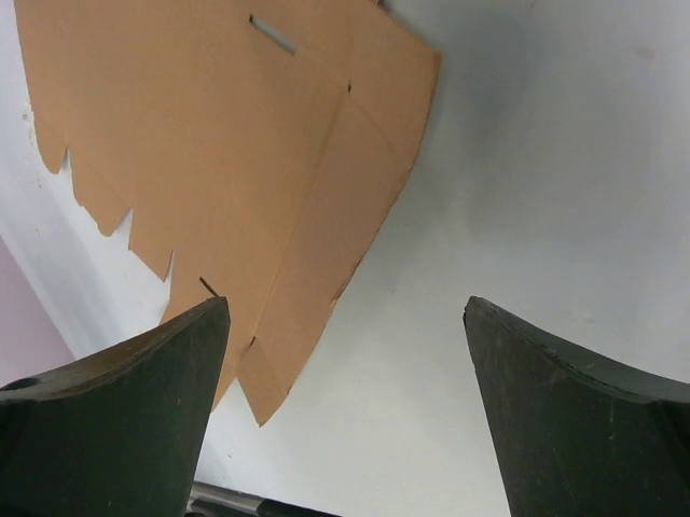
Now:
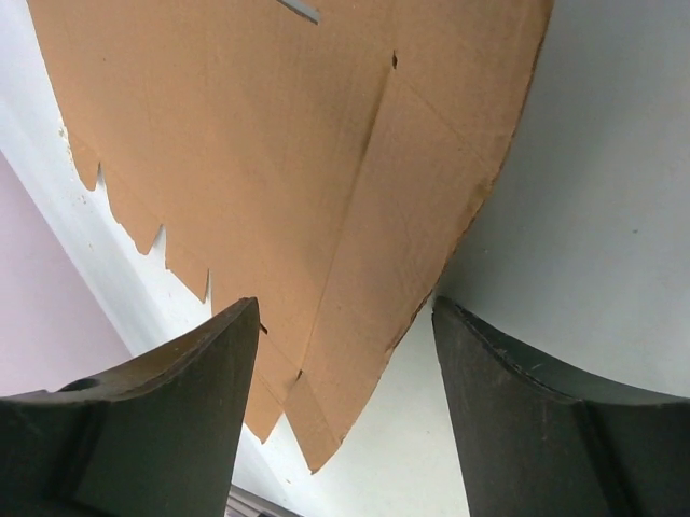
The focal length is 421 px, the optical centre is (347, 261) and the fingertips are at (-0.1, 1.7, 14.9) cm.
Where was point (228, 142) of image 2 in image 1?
[211, 138]
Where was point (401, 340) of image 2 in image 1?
[343, 291]
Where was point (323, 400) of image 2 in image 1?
[274, 358]
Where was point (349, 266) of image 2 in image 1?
[308, 241]
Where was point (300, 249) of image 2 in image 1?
[266, 228]
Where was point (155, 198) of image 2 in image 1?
[127, 183]
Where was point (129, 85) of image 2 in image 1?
[118, 82]
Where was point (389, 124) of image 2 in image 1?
[343, 131]
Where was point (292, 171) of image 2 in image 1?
[267, 165]
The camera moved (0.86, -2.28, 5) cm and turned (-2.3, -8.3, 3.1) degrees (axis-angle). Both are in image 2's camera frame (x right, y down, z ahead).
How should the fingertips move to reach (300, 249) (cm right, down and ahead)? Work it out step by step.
Match in image 1: (266, 228)
Lens distortion: small
Without the rotation = (266, 228) rotated by (2.3, 8.3, -3.1) degrees = (326, 214)
Disparity in y = 214 - 249 = -35 px
Pixels from centre = 214 - 261 = -47 px
Depth = (focal length · move down - pixels from centre · move ahead) / disparity = (421 · (-2.28) - (-47) · 5) / (-35) = (-959.88 - (-235)) / (-35) = -724.88 / (-35) = 20.7 cm
Right of the camera = (x - centre x) · depth / focal length = (300 - 347) · 20.7 / 421 = -2.3 cm
Down from the camera = (y - centre y) · depth / focal length = (249 - 261) · 20.7 / 421 = -0.6 cm
Offset = (right, down, depth) - fingertips = (-2.3, -0.6, 20.7) - (-0.1, 1.7, 14.9) = (-2.2, -2.3, 5.8) cm
Between the fingers? no
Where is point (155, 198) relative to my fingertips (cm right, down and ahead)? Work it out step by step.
Match in image 1: (127, 183)
Lens distortion: small
Without the rotation = (127, 183) rotated by (2.3, 8.3, -3.1) degrees = (194, 181)
Disparity in x = 194 - 155 = 39 px
Pixels from centre = 194 - 347 = -153 px
Depth = (focal length · move right - pixels from centre · move ahead) / disparity = (421 · 0.86 - (-153) · 5) / 39 = (362.06 - (-765)) / 39 = 1127.06 / 39 = 28.9 cm
Right of the camera = (x - centre x) · depth / focal length = (155 - 347) · 28.9 / 421 = -13.2 cm
Down from the camera = (y - centre y) · depth / focal length = (198 - 261) · 28.9 / 421 = -4.3 cm
Offset = (right, down, depth) - fingertips = (-13.2, -4.3, 28.9) - (-0.1, 1.7, 14.9) = (-13.1, -6.0, 14.0) cm
Between the fingers? no
